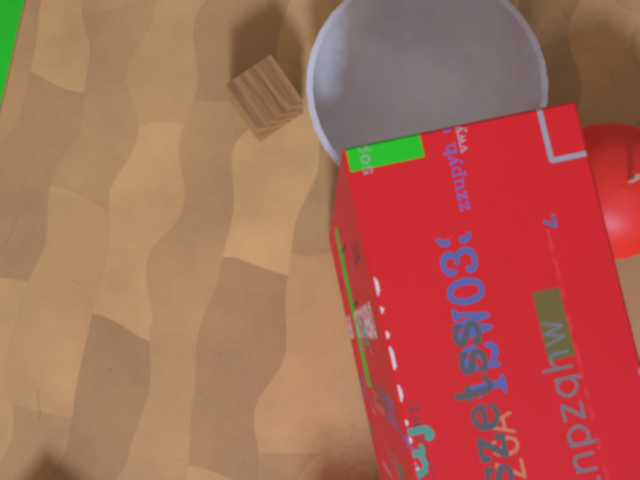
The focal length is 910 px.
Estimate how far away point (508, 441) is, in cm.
23.2
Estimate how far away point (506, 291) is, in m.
0.237
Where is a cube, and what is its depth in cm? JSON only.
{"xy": [264, 98], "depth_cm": 43.5}
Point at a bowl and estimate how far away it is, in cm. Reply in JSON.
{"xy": [419, 68], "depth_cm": 46.0}
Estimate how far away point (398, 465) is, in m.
0.283
